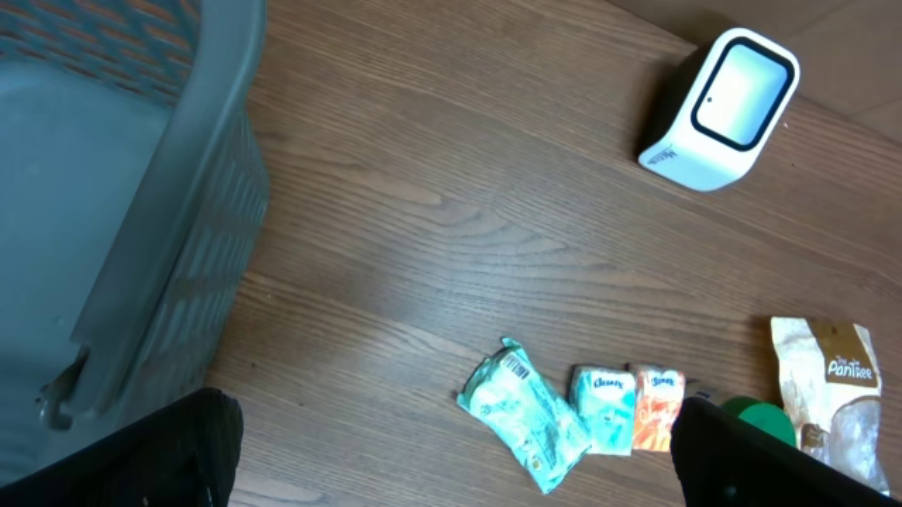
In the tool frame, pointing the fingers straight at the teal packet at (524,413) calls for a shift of 64 millimeters right and 232 millimeters down.
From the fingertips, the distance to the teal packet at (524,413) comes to 335 millimeters.
